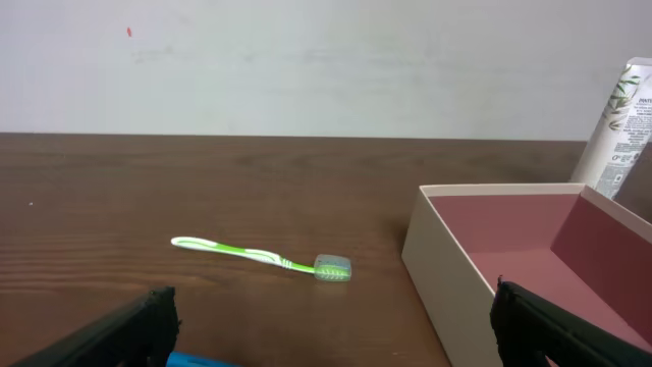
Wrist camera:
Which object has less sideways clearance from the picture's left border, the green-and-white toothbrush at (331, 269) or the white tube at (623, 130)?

The green-and-white toothbrush

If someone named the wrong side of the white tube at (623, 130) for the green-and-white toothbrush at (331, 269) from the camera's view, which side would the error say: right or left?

Right

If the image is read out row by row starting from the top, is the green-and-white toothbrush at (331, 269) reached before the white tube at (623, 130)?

No

